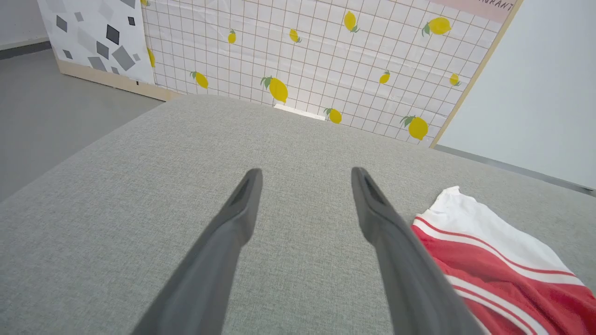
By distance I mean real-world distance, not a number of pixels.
* **measured distance pixel 516,188 to pixel 71,17:** 159 cm
* **pixel 71,17 vs pixel 418,45 depth delta:** 15 cm
* **pixel 271,35 depth estimate:** 82 cm
